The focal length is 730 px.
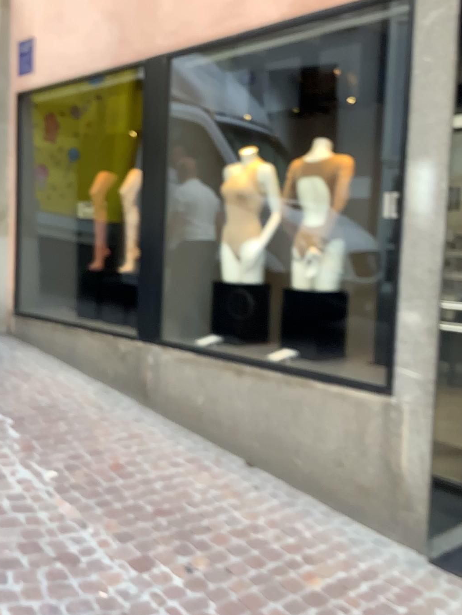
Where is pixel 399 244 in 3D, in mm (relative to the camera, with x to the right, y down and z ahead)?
(782, -291, 3393)

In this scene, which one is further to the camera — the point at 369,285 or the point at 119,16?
the point at 119,16

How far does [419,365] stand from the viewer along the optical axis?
10.8 feet

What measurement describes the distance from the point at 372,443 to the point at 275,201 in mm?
1845

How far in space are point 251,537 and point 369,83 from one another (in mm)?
2705

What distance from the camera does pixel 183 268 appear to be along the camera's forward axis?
15.8 ft

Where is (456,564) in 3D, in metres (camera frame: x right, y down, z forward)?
(0.98, 1.12, 3.19)

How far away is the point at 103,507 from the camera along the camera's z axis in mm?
3311

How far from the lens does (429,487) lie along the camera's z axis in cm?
393

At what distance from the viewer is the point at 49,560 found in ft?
9.19

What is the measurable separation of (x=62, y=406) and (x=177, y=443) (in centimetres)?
85

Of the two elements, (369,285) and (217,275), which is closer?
(369,285)

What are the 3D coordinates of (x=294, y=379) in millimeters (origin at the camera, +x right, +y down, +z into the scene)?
(334, 377, 3814)

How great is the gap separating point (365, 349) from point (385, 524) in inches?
52.7

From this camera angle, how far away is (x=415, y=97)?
10.2ft

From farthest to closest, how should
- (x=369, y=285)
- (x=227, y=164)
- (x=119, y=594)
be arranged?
(x=227, y=164) > (x=369, y=285) > (x=119, y=594)

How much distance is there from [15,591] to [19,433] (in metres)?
1.56

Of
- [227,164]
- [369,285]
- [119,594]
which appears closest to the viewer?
[119,594]

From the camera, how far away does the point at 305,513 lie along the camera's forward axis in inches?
137

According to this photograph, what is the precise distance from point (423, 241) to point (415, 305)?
0.28 metres

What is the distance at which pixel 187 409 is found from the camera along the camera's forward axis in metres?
4.43

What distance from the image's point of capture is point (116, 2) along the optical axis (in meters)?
4.88

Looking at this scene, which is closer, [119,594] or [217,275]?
[119,594]
